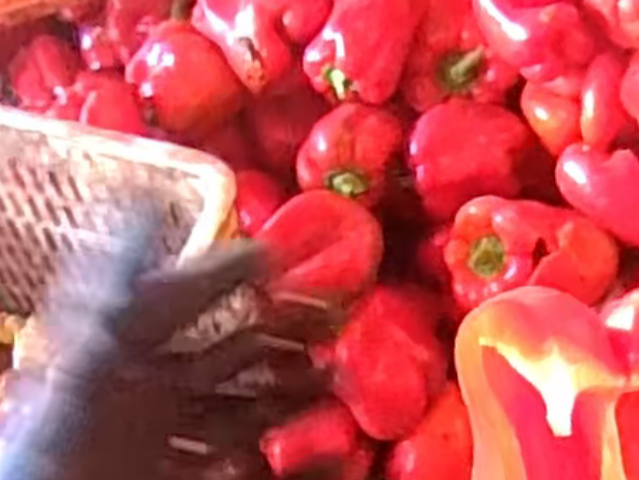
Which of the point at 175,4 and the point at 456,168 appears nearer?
the point at 456,168

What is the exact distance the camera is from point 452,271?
0.759 m

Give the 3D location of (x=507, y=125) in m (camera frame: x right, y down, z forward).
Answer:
(0.148, -0.090, 0.796)

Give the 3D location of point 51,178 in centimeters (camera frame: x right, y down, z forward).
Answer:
(-19.4, -4.5, 75.4)

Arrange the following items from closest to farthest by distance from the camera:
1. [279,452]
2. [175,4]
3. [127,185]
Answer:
[127,185] → [279,452] → [175,4]

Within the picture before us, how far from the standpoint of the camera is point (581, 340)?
28.9 cm

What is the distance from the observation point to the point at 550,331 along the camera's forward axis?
28.4cm

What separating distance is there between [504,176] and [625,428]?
50.6cm

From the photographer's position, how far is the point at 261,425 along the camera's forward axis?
0.797 m

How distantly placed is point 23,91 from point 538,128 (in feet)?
1.982

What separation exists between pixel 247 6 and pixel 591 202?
306 mm

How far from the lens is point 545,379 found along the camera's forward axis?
10.90 inches

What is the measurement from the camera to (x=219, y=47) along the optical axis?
0.838 m

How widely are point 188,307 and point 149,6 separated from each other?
2.285 feet

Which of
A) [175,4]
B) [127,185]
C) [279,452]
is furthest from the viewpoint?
[175,4]

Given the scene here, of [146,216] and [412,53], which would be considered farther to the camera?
[412,53]

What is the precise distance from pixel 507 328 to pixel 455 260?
47.8 centimetres

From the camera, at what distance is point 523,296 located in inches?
11.44

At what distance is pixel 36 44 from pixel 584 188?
0.653m

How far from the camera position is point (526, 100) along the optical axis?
798 mm

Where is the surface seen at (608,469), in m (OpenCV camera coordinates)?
(0.084, 0.067, 0.290)

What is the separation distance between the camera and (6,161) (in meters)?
0.757

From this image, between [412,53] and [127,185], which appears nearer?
[127,185]
